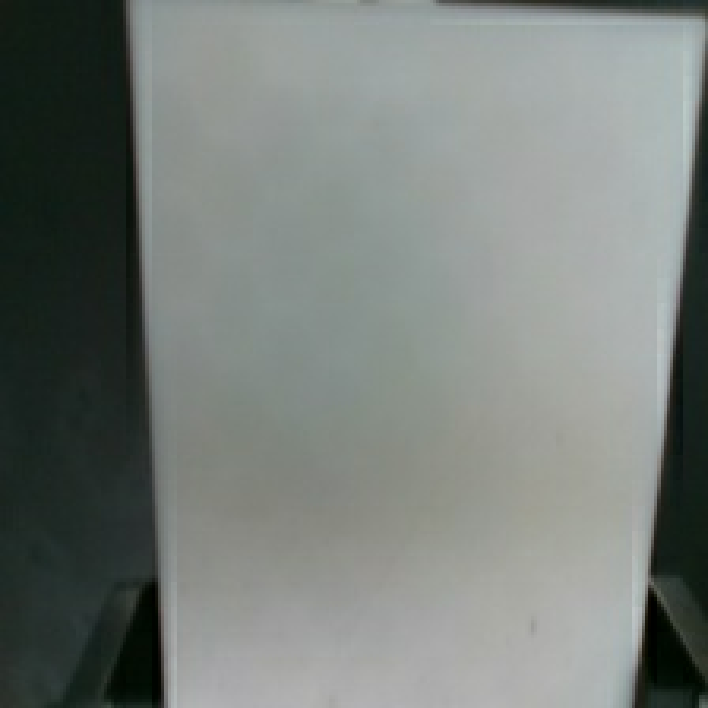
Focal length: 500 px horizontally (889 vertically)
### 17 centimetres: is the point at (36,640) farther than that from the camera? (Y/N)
Y

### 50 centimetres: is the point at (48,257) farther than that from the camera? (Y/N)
N

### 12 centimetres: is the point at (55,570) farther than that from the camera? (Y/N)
Y

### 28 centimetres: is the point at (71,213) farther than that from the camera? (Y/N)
N

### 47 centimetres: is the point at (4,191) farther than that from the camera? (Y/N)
N

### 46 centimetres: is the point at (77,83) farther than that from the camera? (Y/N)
N

